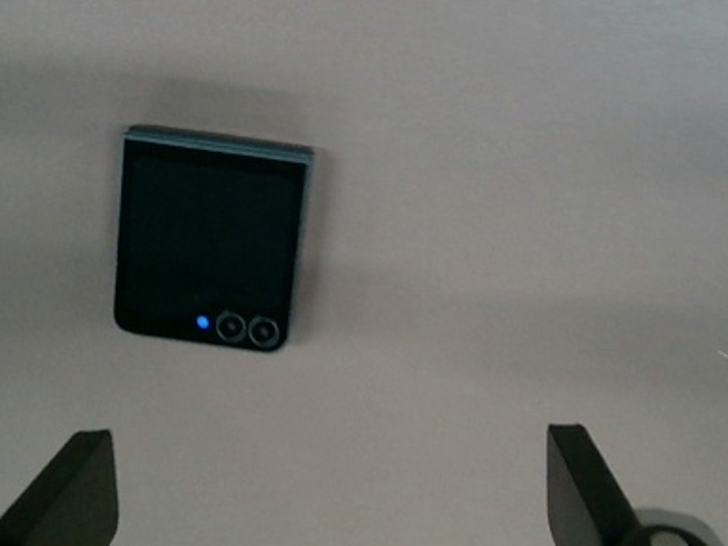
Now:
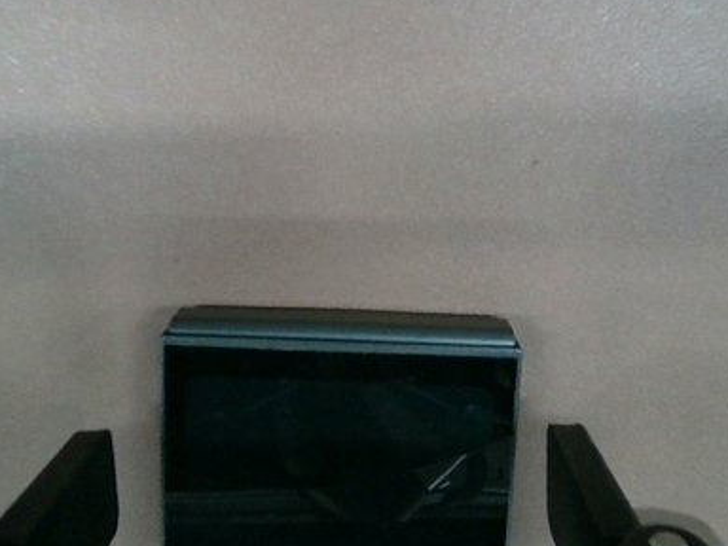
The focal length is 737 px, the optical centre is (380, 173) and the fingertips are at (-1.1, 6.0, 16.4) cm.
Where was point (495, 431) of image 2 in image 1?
[293, 204]
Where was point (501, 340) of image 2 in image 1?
[303, 155]
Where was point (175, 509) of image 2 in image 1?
[124, 236]
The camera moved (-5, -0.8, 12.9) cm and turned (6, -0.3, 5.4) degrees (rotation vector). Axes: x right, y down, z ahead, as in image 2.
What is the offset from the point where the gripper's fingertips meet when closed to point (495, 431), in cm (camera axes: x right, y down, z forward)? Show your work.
In image 1: (293, 204)
Lens distortion: small
Corrected for the turn = (293, 204) rotated by (-6, 0.3, -5.4) degrees = (303, 290)
Parallax in x = 303 − 495 = -192 px
Pixels from centre = 303 − 380 = -77 px
Depth = (focal length × move right − pixels from centre × move ahead) / parallax = (737 × (-5) − (-77) × 12.9) / (-192) = (-3685 − (-993.3)) / (-192) = -2691.7 / (-192) = 14.0 cm
Right of the camera = (x − centre x) × depth / focal length = (495 − 380) × 14.0 / 737 = 2.2 cm
Down from the camera = (y − centre y) × depth / focal length = (431 − 173) × 14.0 / 737 = 4.9 cm
Offset = (right, down, depth) − fingertips = (2.2, 4.9, 14.0) − (-1.1, 6.0, 16.4) = (3.3, -1.1, -2.4) cm
Between the fingers? maybe
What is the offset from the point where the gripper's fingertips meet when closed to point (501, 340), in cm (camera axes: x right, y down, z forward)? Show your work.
In image 1: (303, 155)
Lens distortion: small
Corrected for the turn = (303, 155) rotated by (-6, 0.3, -5.4) degrees = (309, 239)
Parallax in x = 309 − 501 = -192 px
Pixels from centre = 309 − 380 = -71 px
Depth = (focal length × move right − pixels from centre × move ahead) / parallax = (737 × (-5) − (-71) × 12.9) / (-192) = (-3685 − (-915.9)) / (-192) = -2769.1 / (-192) = 14.4 cm
Right of the camera = (x − centre x) × depth / focal length = (501 − 380) × 14.4 / 737 = 2.4 cm
Down from the camera = (y − centre y) × depth / focal length = (340 − 173) × 14.4 / 737 = 3.3 cm
Offset = (right, down, depth) − fingertips = (2.4, 3.3, 14.4) − (-1.1, 6.0, 16.4) = (3.5, -2.7, -2.0) cm
Between the fingers? no
